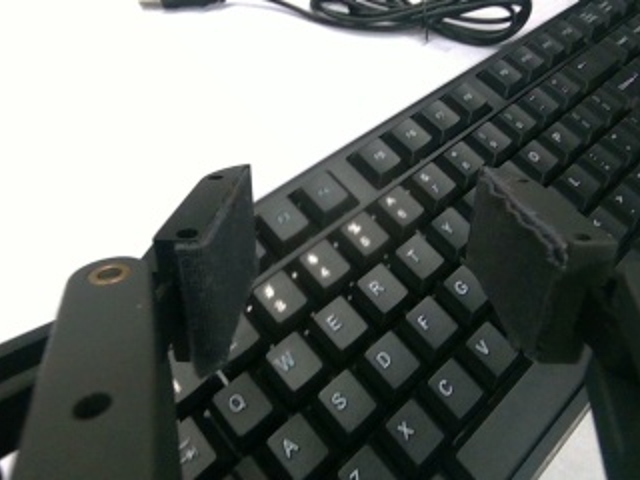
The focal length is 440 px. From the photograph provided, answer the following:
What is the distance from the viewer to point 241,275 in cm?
9.9

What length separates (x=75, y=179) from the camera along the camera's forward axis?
0.18 meters

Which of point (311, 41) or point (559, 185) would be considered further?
point (311, 41)

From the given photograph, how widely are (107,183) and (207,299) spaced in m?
0.12

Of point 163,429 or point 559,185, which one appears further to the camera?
point 559,185

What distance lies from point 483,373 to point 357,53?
6.98 inches

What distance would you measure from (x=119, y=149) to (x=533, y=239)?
17.0cm

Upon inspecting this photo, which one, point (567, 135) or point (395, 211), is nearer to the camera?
point (395, 211)

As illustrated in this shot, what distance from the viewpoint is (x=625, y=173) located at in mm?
185

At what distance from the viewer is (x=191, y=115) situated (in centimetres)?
20.2

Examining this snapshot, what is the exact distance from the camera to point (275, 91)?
0.703ft

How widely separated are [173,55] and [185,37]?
1.5 cm

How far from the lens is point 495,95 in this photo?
198 millimetres

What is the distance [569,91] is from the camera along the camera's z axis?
0.655 ft

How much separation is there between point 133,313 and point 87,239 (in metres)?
0.12

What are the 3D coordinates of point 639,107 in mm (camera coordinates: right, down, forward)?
(154, -64, 203)

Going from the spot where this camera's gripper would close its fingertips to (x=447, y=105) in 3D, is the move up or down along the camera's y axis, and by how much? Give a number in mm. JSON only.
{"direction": "up", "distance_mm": 56}

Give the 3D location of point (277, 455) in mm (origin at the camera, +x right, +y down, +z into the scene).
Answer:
(-12, 59, 119)

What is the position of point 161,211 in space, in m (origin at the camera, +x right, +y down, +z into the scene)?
(-0.063, -0.012, 0.175)

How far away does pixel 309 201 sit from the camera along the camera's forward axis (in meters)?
0.16

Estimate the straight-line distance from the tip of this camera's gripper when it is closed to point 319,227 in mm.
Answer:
51

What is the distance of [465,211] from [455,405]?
71mm

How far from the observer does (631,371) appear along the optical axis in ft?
0.21

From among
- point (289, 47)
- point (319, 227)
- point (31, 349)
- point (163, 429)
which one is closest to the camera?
point (163, 429)

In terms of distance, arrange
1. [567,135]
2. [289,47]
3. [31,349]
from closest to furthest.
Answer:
[31,349]
[567,135]
[289,47]

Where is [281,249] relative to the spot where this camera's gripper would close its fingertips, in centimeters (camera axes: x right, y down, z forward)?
(-2.2, 0.8, 4.2)

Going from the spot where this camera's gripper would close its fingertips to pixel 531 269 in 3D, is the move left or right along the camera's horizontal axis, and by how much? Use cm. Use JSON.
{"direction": "right", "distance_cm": 3.3}
